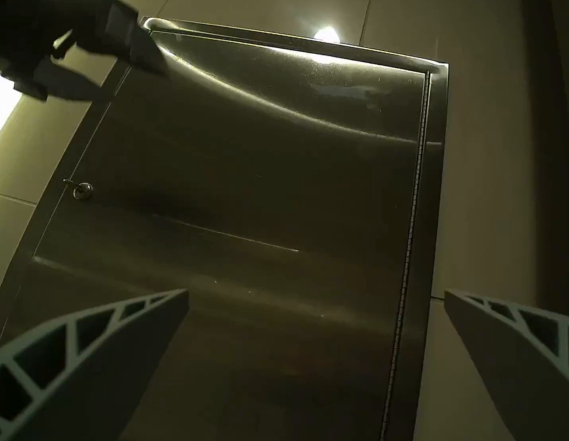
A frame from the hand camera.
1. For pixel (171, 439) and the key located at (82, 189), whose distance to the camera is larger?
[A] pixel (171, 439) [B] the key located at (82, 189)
B
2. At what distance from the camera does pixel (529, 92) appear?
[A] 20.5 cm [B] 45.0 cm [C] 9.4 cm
B
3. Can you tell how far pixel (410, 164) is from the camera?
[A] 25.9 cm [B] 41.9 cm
B
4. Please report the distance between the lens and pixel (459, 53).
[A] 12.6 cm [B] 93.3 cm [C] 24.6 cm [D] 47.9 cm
D
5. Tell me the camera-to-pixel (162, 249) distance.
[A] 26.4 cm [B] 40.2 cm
B
